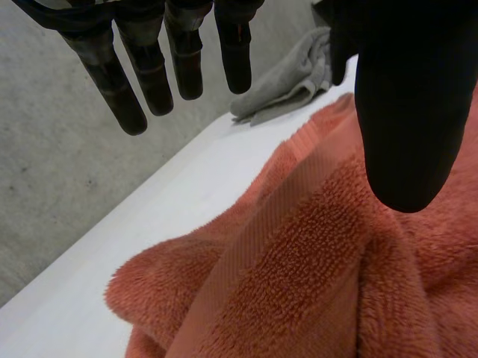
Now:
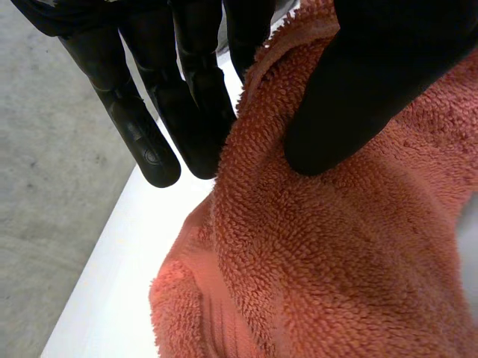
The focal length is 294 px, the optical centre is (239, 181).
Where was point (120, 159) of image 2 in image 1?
[111, 190]
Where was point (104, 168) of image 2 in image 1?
[92, 193]
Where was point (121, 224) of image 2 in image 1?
[77, 254]
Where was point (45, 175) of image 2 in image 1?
[31, 183]
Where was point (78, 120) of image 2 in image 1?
[86, 142]
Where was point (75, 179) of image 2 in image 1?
[58, 195]
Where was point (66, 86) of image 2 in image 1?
[89, 110]
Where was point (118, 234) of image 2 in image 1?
[69, 264]
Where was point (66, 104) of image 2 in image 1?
[82, 125]
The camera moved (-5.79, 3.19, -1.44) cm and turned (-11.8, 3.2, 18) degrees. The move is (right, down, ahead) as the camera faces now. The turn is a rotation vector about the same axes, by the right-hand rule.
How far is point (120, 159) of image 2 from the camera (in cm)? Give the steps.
Same point in image 1: (111, 190)
Lens distortion: small
Without the rotation = (111, 190) rotated by (11.8, -3.2, -18) degrees = (91, 173)
Disparity in x = 91 − 120 = -29 px
Pixels from centre = 91 − 239 = -148 px
Depth = (focal length × move right − pixels from centre × move ahead) / disparity = (294 × (-5.79) − (-148) × (-1.44)) / (-29) = (-1702.26 − 213.12) / (-29) = -1915.38 / (-29) = 66.0 cm
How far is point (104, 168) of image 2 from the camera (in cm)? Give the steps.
Same point in image 1: (92, 193)
Lens distortion: small
Without the rotation = (92, 193) rotated by (11.8, -3.2, -18) degrees = (73, 182)
Disparity in x = 73 − 104 = -31 px
Pixels from centre = 73 − 239 = -166 px
Depth = (focal length × move right − pixels from centre × move ahead) / disparity = (294 × (-5.79) − (-166) × (-1.44)) / (-31) = (-1702.26 − 239.04) / (-31) = -1941.3 / (-31) = 62.6 cm
